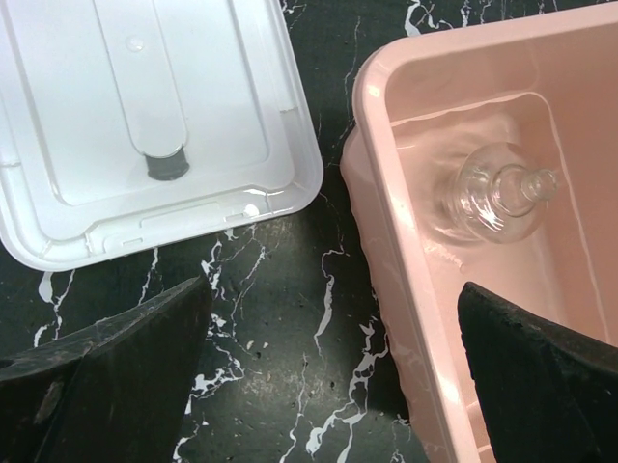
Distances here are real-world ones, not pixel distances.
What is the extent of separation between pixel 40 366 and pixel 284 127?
0.877ft

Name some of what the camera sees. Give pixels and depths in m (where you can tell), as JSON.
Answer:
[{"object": "clear round glass flask", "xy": [501, 188]}, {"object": "pink tub", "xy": [390, 184], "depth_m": 0.191}, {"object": "white plastic lid", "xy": [129, 126], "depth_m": 0.307}]

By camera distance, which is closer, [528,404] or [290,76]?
[528,404]

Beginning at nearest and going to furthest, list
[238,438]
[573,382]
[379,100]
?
[573,382]
[379,100]
[238,438]

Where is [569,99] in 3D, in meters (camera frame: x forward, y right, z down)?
(0.300, 0.197, -0.100)

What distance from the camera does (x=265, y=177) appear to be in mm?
317

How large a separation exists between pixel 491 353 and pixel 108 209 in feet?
0.893

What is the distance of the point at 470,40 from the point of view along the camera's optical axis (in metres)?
0.199

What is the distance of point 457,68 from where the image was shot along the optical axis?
0.221m

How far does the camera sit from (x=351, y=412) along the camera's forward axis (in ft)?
1.080

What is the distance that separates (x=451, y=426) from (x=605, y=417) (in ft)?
0.471

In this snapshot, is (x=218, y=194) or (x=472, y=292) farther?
(x=218, y=194)

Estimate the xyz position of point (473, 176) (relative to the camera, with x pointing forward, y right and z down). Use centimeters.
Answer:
(29.6, 12.0, -4.0)

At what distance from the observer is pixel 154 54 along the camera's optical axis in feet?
1.023

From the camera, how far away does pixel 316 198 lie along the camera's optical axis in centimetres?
33.1

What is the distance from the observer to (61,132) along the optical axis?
0.982 ft

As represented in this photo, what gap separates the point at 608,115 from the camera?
0.275m

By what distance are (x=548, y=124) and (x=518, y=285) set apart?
13.8 centimetres
